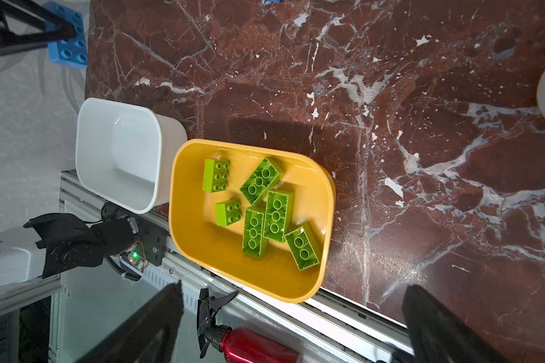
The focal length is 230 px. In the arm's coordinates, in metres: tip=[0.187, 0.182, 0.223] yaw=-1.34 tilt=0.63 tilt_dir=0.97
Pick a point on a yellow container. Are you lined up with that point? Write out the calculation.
Yellow container: pixel (210, 244)
Where the gripper would land, going straight down: (361, 204)
Gap right in the image ~ -0.223 m
Gap up in the image ~ -0.069 m
Image right, in the arm's axes = (cos(yaw), sin(yaw)) = (cos(-1.34), sin(-1.34)) = (0.229, -0.973)
Image up, in the arm's axes = (-sin(yaw), cos(yaw)) = (0.973, 0.229)
Move = gap right * image right + gap up * image up = -0.223 * (0.229, -0.973) + (-0.069) * (0.973, 0.229) = (-0.118, 0.201) m
Target = tip + move = (0.187, 0.182) + (-0.118, 0.201) = (0.069, 0.383) m
Distance to move = sqrt((-0.118)**2 + 0.201**2) = 0.233 m
Lined up (within 0.02 m)? 0.233 >= 0.02, so no
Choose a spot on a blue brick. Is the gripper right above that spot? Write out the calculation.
Blue brick: pixel (67, 52)
Where the gripper would land, going straight down: (361, 204)
Gap right in the image ~ -0.326 m
Gap up in the image ~ 0.180 m
Image right, in the arm's axes = (cos(yaw), sin(yaw)) = (cos(-1.34), sin(-1.34)) = (0.229, -0.973)
Image up, in the arm's axes = (-sin(yaw), cos(yaw)) = (0.973, 0.229)
Move = gap right * image right + gap up * image up = -0.326 * (0.229, -0.973) + 0.180 * (0.973, 0.229) = (0.100, 0.358) m
Target = tip + move = (0.187, 0.182) + (0.100, 0.358) = (0.287, 0.540) m
Distance to move = sqrt(0.100**2 + 0.358**2) = 0.372 m
Lined up (within 0.02 m)? 0.372 >= 0.02, so no
